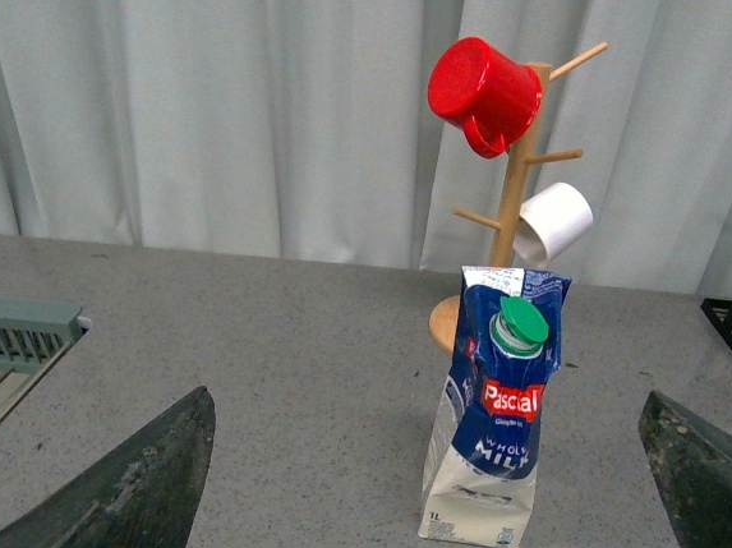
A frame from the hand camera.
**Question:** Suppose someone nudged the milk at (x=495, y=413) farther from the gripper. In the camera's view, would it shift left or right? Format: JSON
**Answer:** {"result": "right"}

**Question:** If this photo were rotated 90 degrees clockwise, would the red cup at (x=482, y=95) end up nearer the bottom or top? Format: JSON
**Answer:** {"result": "bottom"}

